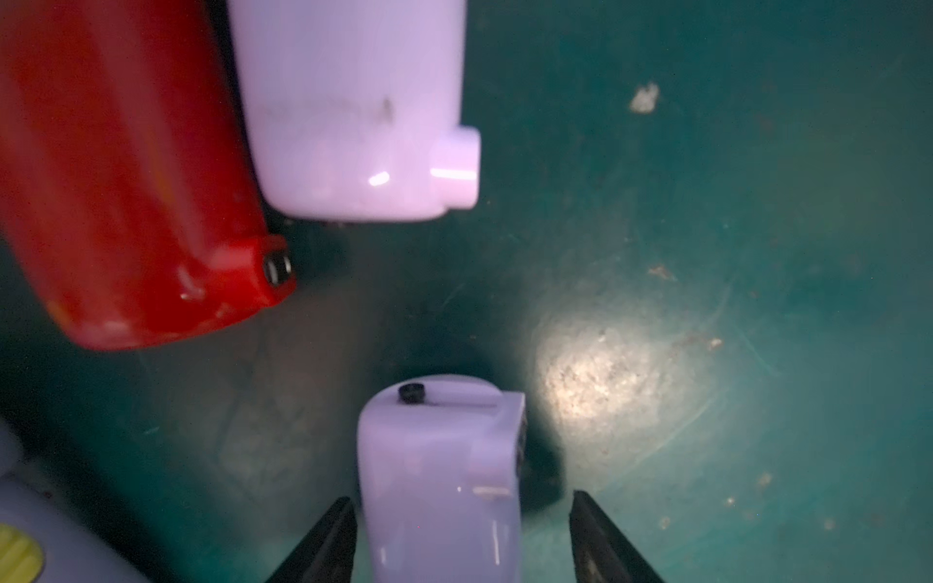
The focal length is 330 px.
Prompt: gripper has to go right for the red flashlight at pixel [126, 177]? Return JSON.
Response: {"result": false}

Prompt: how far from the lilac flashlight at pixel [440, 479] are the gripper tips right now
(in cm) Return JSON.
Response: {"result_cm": 3.1}

